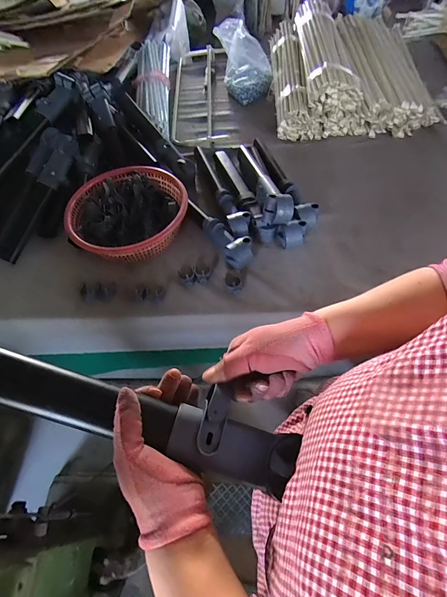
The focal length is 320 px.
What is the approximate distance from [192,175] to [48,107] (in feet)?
1.59

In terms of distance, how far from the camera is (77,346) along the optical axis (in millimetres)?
857

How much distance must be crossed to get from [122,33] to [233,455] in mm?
1801

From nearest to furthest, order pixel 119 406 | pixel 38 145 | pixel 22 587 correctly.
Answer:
pixel 119 406 → pixel 22 587 → pixel 38 145

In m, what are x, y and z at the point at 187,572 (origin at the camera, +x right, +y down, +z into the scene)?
(-0.028, 0.213, 0.248)

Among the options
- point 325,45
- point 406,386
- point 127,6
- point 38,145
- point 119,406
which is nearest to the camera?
point 406,386

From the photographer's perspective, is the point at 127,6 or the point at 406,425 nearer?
the point at 406,425

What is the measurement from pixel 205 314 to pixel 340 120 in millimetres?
778

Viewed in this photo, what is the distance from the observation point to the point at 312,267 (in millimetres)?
783

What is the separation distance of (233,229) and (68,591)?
100.3 centimetres

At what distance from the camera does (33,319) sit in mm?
751

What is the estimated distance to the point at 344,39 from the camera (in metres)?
1.20

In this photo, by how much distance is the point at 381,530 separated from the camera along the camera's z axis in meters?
0.17

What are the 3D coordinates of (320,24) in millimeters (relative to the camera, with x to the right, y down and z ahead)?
(343, -965, 1124)

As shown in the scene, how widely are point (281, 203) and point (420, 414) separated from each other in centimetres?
61.6

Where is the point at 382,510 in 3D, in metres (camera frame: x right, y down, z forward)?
(0.086, 0.115, 0.173)

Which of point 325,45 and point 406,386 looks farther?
point 325,45

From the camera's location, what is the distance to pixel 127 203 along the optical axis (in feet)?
2.74

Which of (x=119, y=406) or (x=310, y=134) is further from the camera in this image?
(x=310, y=134)

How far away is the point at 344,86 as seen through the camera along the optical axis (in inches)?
36.83

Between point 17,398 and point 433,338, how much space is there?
34.5cm

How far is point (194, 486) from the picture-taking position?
292 mm

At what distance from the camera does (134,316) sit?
2.451 feet
